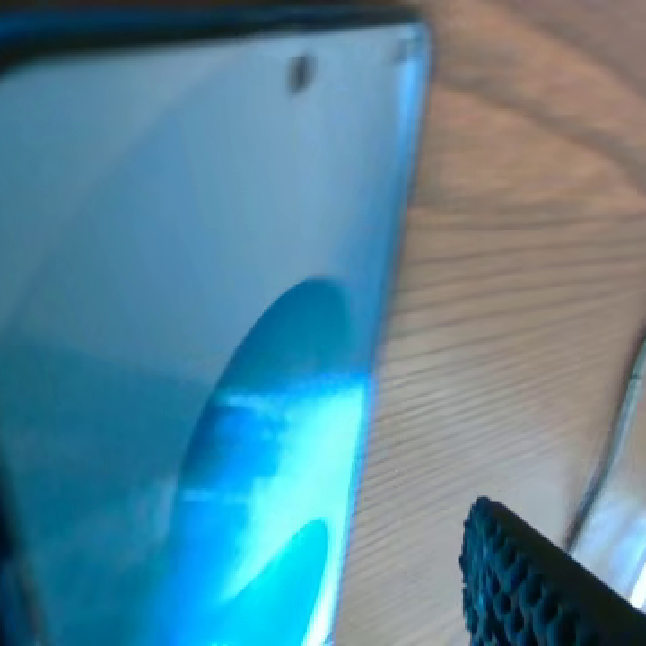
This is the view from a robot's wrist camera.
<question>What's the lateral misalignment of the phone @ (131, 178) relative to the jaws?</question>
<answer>Left 0.017 m</answer>
